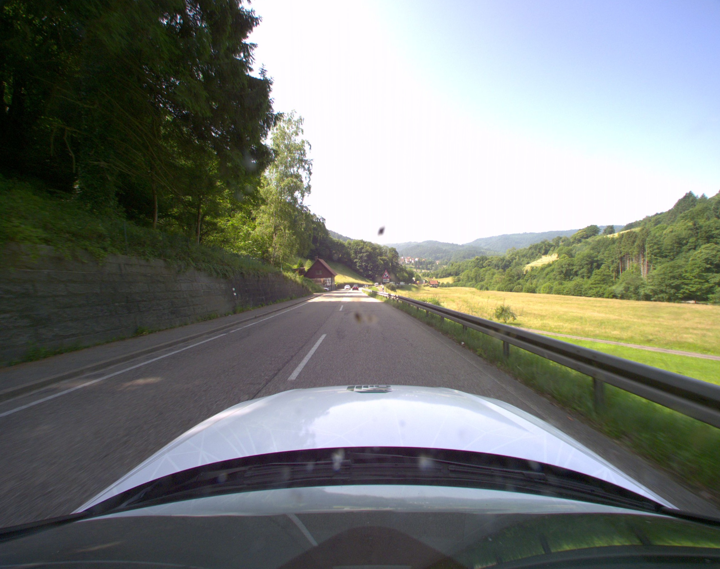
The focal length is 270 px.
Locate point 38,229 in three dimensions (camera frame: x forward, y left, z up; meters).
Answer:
(5.68, 6.88, 1.11)

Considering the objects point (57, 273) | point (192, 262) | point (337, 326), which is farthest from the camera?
point (192, 262)

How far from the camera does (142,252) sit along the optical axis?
29.9ft

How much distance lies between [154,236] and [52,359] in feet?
20.8

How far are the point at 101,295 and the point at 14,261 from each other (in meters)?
1.77

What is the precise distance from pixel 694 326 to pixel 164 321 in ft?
269

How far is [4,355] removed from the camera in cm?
498

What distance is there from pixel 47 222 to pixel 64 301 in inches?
92.0

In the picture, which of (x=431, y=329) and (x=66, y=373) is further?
(x=431, y=329)

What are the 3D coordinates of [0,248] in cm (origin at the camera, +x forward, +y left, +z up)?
(518, 701, 65)

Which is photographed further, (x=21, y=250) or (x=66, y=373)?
(x=21, y=250)

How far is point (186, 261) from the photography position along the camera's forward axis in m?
11.0

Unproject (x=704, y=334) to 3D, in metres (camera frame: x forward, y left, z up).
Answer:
(45.77, -57.58, -8.68)

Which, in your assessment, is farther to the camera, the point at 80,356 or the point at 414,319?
the point at 414,319

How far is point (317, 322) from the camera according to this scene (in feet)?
36.1

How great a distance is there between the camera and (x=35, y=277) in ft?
18.9

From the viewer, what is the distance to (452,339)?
23.8 feet

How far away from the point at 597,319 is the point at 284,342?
7837 cm

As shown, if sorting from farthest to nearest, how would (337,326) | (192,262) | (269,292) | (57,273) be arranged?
1. (269,292)
2. (192,262)
3. (337,326)
4. (57,273)

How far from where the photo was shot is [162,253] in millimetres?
9818

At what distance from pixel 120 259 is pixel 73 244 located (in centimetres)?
132

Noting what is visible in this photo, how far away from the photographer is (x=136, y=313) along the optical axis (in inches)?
316

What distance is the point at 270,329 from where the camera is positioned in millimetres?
9416
